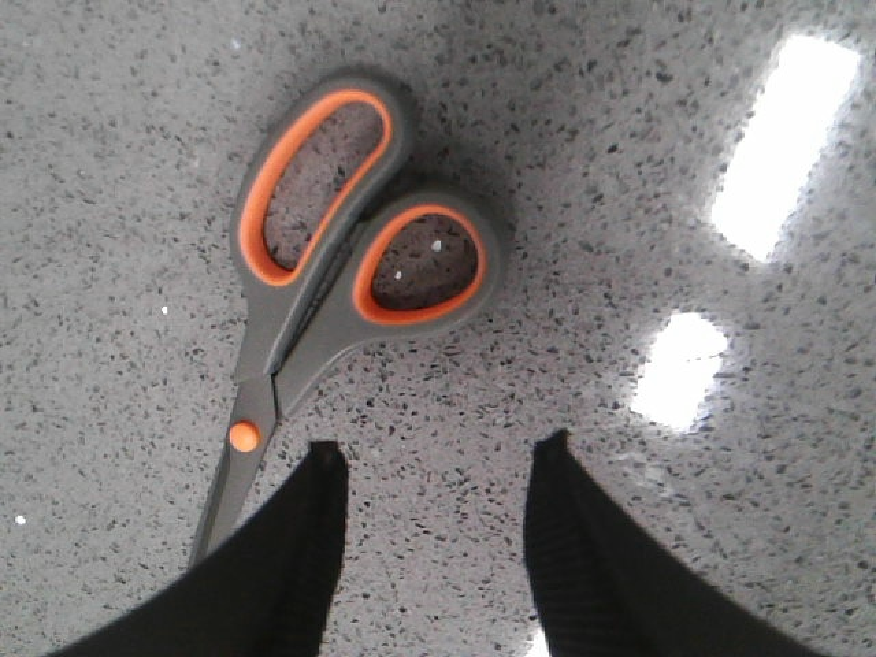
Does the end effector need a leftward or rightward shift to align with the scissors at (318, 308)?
Left, no doubt.
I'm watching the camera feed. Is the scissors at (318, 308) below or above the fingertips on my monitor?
The scissors at (318, 308) appears above the fingertips in the picture.
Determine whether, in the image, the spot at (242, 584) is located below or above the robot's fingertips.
In the image, the spot at (242, 584) is below the robot's fingertips.
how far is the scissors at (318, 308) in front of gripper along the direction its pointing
Close to 3.6 inches.
